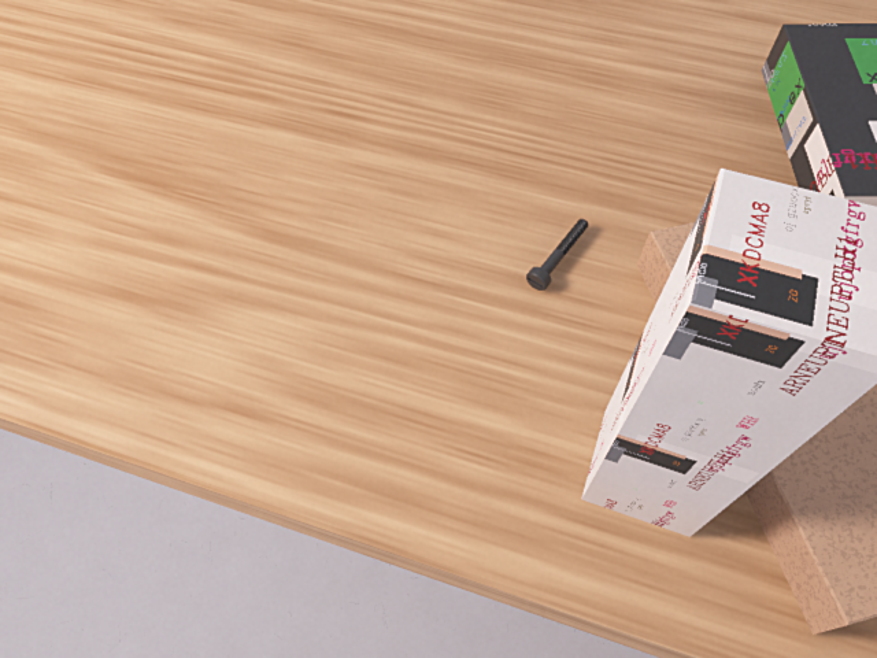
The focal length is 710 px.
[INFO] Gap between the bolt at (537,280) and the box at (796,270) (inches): 2.5
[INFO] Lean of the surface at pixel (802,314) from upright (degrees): 90
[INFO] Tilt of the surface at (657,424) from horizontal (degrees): 90
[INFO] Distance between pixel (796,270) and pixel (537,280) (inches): 6.9
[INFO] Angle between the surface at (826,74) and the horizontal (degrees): 0
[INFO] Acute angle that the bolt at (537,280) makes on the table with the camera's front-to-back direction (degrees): 39
